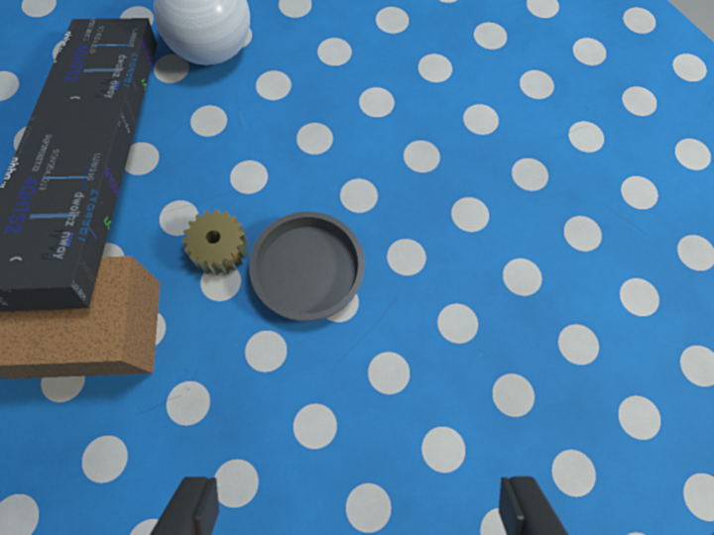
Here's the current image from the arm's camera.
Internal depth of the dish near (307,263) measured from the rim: 12 mm
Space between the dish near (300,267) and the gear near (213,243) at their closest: 6 mm
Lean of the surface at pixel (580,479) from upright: 90°
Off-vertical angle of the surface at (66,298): 15°
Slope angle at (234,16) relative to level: 64°
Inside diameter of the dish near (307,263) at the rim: 66 mm
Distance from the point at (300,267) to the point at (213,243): 62 mm
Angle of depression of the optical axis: 71°
